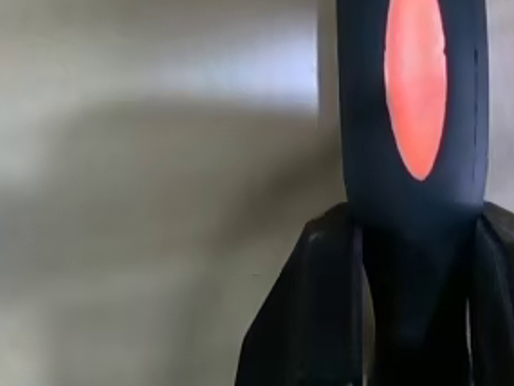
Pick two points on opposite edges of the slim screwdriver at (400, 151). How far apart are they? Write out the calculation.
True size ≈ 2.2 cm
Opposite edges: (344, 154), (486, 148)
Size in the image = sqrt((486 - 344)^2 + (154 - 148)^2) = 142 px
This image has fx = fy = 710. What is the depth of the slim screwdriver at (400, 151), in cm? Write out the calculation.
Depth = focal length * true size / size in the image = 710 * 2.2 / 142 = 11.0 cm
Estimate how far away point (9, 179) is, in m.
0.12
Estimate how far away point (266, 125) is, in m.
0.12
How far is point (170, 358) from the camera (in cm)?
12.0
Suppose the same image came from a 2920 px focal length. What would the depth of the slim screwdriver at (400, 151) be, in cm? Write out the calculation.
Depth = focal length * true size / size in the image = 2920 * 2.2 / 142 = 45.2 cm
